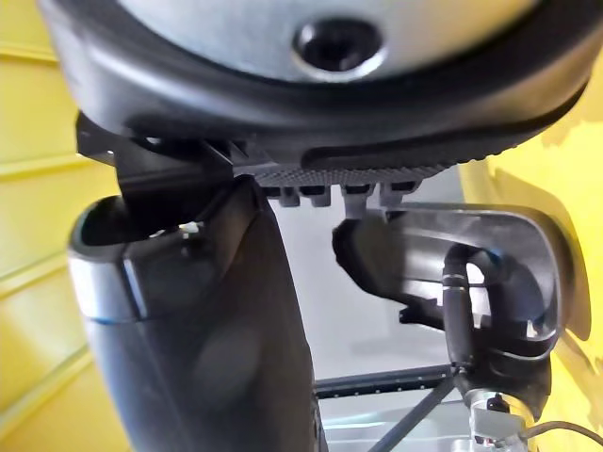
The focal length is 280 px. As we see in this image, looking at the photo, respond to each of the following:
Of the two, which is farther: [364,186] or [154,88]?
[364,186]

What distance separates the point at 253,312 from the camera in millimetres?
62

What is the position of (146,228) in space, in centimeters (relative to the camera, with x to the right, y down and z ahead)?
(-3.4, -0.1, 6.1)

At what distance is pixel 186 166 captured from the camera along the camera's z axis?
5.8 cm

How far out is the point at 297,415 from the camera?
0.08 m

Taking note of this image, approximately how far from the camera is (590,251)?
0.618 ft

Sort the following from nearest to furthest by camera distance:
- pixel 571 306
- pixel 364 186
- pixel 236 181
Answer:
pixel 236 181 < pixel 364 186 < pixel 571 306

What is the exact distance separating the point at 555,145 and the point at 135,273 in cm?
27.1

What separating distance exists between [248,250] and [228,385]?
2.8cm

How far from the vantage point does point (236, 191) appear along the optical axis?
0.204 ft

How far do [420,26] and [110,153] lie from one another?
63mm

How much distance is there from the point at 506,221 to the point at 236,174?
0.26 meters

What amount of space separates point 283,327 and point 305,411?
0.03 m

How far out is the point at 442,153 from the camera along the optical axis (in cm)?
6.1

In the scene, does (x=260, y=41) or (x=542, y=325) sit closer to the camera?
(x=260, y=41)

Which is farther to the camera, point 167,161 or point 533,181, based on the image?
point 533,181

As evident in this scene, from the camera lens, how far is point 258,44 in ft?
0.14

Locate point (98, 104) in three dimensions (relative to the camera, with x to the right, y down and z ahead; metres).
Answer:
(-0.039, -0.024, 0.053)

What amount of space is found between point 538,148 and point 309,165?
0.841 ft

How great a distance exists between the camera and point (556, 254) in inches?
8.06

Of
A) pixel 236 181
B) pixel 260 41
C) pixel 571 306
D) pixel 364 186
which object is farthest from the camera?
pixel 571 306

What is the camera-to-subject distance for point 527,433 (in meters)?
0.22

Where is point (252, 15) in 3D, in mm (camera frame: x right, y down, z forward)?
(-8, -32, 42)
